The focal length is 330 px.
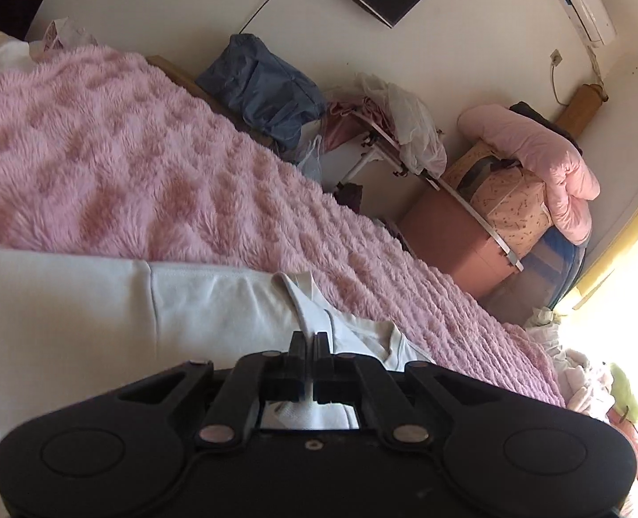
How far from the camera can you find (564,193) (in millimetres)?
1176

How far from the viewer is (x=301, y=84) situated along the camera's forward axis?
4.212 feet

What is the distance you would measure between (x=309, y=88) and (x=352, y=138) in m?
0.391

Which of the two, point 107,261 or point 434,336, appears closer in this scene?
point 107,261

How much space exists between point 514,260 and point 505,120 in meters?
0.701

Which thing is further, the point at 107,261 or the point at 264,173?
the point at 264,173

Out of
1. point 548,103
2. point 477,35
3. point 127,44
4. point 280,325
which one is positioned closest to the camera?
point 280,325

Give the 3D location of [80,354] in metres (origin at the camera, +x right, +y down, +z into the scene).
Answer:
(-0.157, 0.063, 0.170)

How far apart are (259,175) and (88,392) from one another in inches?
20.98

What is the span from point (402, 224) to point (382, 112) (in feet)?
2.321

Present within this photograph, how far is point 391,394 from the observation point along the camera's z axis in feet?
0.252

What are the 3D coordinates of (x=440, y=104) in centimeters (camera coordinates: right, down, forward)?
(67.0, -84.8, 159.0)

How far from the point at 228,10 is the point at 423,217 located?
1.458 metres

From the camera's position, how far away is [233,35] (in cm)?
114.6

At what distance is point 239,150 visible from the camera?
2.116 feet

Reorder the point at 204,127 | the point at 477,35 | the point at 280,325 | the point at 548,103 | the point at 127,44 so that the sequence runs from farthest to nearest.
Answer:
the point at 548,103, the point at 477,35, the point at 127,44, the point at 204,127, the point at 280,325

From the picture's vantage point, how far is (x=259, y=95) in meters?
1.248

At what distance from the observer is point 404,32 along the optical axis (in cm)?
133.5

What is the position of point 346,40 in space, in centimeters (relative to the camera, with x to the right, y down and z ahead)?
(13.7, -105.8, 135.3)

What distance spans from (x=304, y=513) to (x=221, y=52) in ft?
5.488

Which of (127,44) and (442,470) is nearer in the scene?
(442,470)

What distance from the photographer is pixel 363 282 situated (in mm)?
569

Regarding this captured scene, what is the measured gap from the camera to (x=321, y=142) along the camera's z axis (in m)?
1.549
